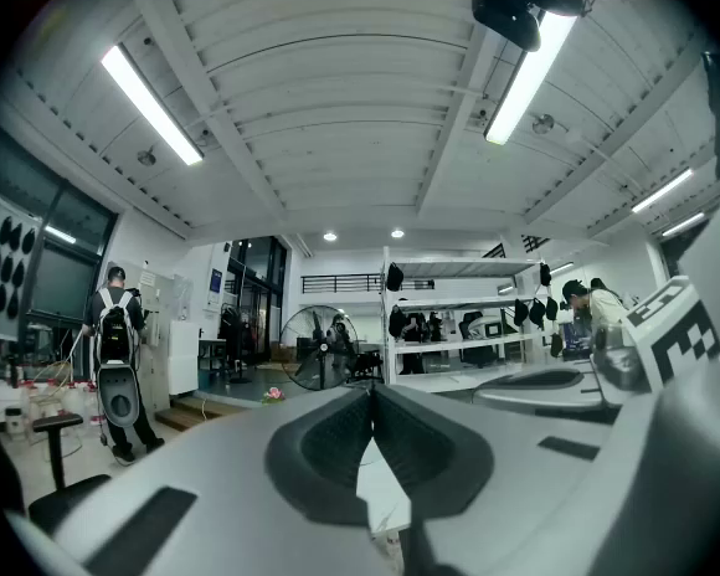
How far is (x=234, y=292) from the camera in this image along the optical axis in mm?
4448

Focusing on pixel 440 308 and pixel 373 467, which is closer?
pixel 373 467

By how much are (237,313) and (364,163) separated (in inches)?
154.06

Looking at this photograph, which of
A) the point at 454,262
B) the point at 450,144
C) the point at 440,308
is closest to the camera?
the point at 450,144

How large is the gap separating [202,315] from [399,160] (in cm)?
398.4

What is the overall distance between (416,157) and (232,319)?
4.280 meters

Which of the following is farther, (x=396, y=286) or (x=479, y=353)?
(x=479, y=353)

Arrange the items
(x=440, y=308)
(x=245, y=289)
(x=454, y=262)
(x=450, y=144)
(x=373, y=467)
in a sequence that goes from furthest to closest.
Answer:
(x=245, y=289)
(x=440, y=308)
(x=454, y=262)
(x=450, y=144)
(x=373, y=467)

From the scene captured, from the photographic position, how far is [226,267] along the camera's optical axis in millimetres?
3739

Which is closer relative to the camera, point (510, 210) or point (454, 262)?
point (454, 262)

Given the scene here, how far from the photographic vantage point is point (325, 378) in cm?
165.0

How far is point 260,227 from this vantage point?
260.6cm

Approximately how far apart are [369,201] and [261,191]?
54.11 inches

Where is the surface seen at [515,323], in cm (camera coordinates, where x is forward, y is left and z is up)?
(156.8, -161.0, -36.0)

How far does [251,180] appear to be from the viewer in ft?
5.657

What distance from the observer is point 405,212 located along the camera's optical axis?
2536mm

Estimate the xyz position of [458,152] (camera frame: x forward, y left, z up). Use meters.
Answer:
(1.569, -1.007, 1.435)

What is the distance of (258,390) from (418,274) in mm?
2988

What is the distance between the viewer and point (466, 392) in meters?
2.139

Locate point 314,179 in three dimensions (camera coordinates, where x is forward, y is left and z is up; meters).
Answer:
(2.029, 0.542, 1.282)

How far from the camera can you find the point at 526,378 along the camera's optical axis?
13.0cm

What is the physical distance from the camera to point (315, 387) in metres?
1.572

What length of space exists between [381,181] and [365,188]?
0.220 metres
